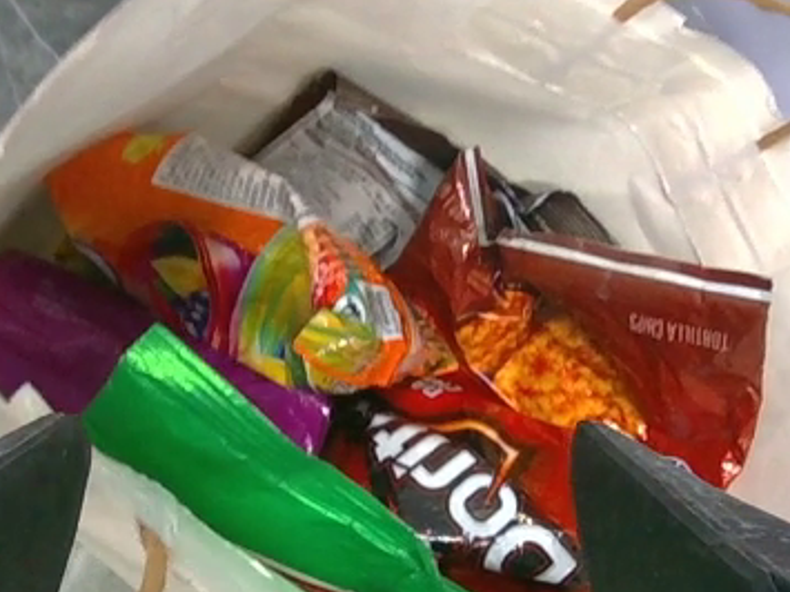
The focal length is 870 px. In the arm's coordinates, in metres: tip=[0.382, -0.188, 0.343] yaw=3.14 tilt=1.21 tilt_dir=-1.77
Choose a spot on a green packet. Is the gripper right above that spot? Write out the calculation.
Green packet: at (168, 417)
Where the gripper would land: (232, 490)
Error right in the image ≈ -0.016 m
Error up in the image ≈ 0.018 m
Image right, in the arm's axes = (cos(yaw), sin(yaw)) = (cos(3.14), sin(3.14)) = (-1.000, 0.002)
Image up, in the arm's axes = (-sin(yaw), cos(yaw)) = (-0.002, -1.000)
Move = error right · image right + error up · image up = -0.016 · (-1.000, 0.002) + 0.018 · (-0.002, -1.000) = (0.016, -0.018) m
Goal = tip + move = (0.382, -0.188) + (0.016, -0.018) = (0.398, -0.206) m
Distance to move = √(0.016² + (-0.018)²) = 0.024 m
Lined up (within 0.02 m)? 0.024 ≥ 0.02, so no
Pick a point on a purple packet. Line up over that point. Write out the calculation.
Purple packet: at (30, 321)
Where the gripper would land: (232, 490)
Error right in the image ≈ -0.047 m
Error up in the image ≈ 0.057 m
Image right, in the arm's axes = (cos(yaw), sin(yaw)) = (cos(3.14), sin(3.14)) = (-1.000, 0.002)
Image up, in the arm's axes = (-sin(yaw), cos(yaw)) = (-0.002, -1.000)
Move = error right · image right + error up · image up = -0.047 · (-1.000, 0.002) + 0.057 · (-0.002, -1.000) = (0.047, -0.057) m
Goal = tip + move = (0.382, -0.188) + (0.047, -0.057) = (0.429, -0.245) m
Distance to move = √(0.047² + (-0.057)²) = 0.074 m
Lined up to begin with (within 0.02 m)? 0.074 ≥ 0.02, so no
